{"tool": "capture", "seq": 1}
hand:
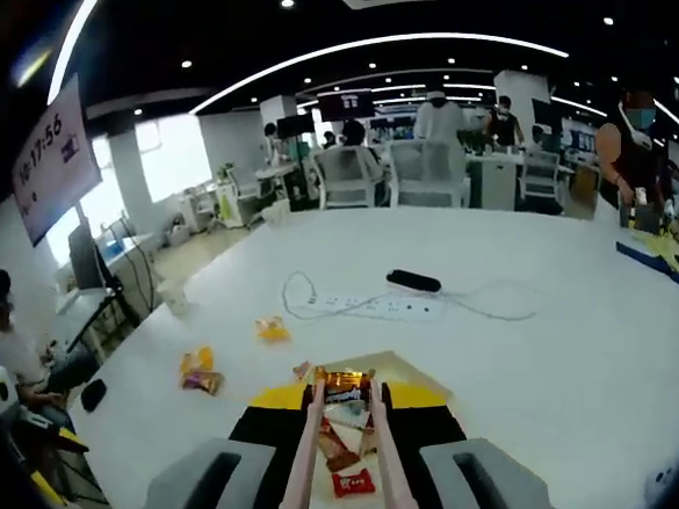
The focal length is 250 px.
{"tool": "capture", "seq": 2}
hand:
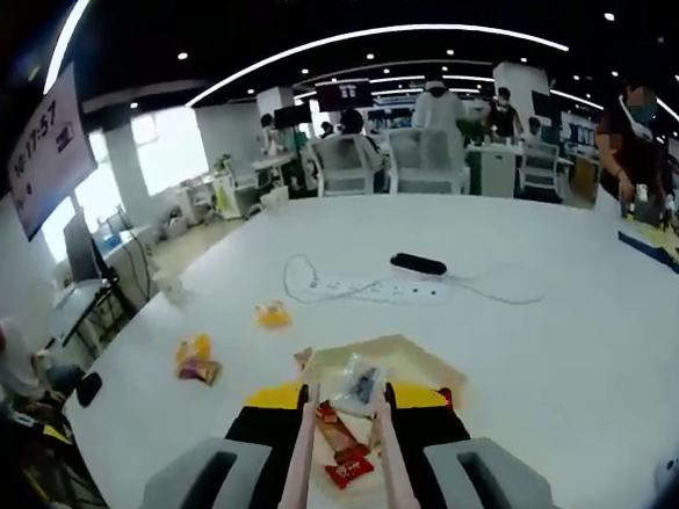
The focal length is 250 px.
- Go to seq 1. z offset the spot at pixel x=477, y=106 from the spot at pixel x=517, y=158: 230 centimetres
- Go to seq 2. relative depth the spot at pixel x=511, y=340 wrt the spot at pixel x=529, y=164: -165 centimetres
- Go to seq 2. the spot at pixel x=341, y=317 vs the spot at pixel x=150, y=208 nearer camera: the spot at pixel x=341, y=317
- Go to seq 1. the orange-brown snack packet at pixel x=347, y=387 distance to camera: 11 centimetres
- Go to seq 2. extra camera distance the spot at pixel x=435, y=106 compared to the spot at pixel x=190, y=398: 136 centimetres
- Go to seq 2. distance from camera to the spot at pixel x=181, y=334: 42 centimetres
